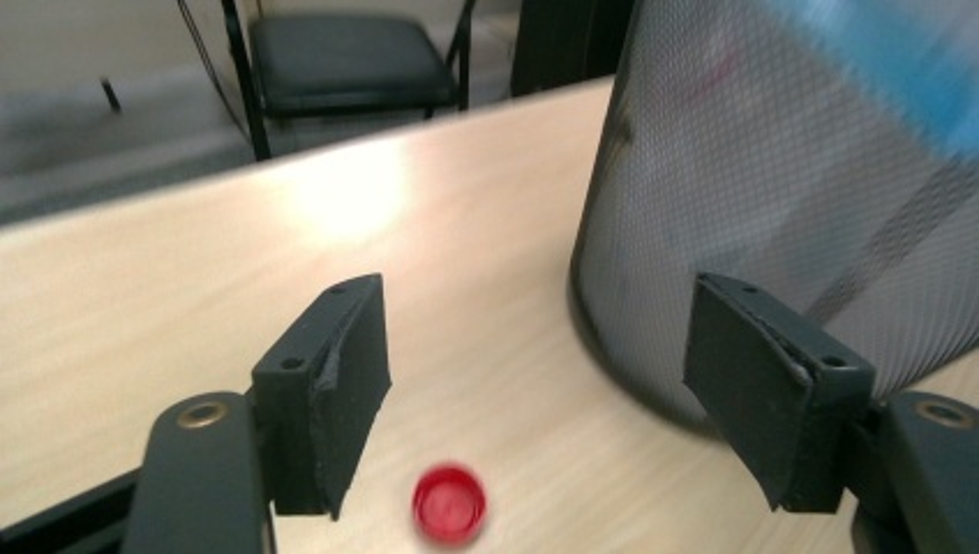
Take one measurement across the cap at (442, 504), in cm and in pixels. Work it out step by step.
Actual span ≈ 3.2 cm
Edge pixels: (412, 504), (486, 504)
Apparent span = 486 - 412 = 74 px
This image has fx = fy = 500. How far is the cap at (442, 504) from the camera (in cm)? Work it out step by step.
Depth = focal length × actual span / apparent span = 500 × 3.2 / 74 = 21.6 cm
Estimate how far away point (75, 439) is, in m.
0.223
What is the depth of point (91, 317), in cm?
26.7
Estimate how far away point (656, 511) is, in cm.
23.4
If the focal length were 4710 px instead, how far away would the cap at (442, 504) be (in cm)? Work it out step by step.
Depth = focal length × actual span / apparent span = 4710 × 3.2 / 74 = 203.7 cm
